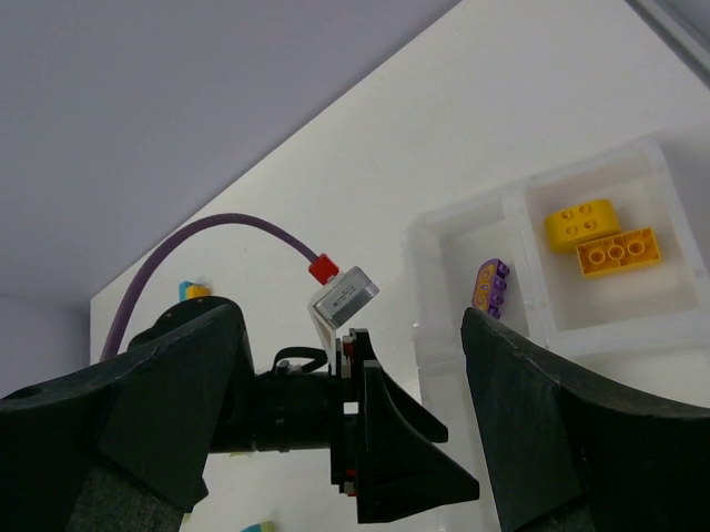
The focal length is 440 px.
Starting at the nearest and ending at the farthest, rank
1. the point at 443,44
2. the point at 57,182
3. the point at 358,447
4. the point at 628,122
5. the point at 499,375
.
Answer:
the point at 499,375
the point at 358,447
the point at 628,122
the point at 443,44
the point at 57,182

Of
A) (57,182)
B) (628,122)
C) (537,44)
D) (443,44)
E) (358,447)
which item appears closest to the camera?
(358,447)

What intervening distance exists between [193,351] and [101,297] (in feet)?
3.266

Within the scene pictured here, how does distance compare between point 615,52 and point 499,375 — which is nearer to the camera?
point 499,375

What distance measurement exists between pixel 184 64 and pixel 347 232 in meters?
0.307

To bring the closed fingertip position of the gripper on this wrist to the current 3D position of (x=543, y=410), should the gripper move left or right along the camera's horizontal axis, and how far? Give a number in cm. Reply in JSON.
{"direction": "right", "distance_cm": 3.9}

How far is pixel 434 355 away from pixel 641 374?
0.594ft

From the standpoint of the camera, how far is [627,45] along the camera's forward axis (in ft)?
1.490

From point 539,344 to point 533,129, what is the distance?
26.0 cm

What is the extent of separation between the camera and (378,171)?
0.599m

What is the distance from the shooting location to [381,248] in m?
0.566

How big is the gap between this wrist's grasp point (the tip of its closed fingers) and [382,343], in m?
0.391

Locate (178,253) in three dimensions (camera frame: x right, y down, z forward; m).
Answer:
(-0.351, -0.020, 0.819)

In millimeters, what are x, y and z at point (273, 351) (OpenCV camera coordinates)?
(-130, 127, 626)

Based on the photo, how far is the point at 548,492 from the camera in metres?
0.079

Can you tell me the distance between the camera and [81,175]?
678mm

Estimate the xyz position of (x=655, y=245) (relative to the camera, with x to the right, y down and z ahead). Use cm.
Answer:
(25.3, -1.6, 37.5)

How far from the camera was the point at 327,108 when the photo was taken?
2.258 ft

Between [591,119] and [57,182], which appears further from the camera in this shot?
[57,182]

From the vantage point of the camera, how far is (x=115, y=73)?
55.3 centimetres

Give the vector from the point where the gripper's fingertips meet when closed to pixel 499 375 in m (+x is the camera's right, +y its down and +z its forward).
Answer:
(0.039, 0.009, -0.042)

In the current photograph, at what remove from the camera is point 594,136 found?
45.1 centimetres

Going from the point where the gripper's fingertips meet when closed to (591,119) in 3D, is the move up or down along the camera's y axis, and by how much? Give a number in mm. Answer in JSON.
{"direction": "up", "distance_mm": 172}

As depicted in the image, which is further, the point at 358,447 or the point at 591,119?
the point at 591,119

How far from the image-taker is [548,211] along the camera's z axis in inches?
17.83

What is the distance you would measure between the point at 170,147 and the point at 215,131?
0.254 feet

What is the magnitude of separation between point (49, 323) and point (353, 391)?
937mm
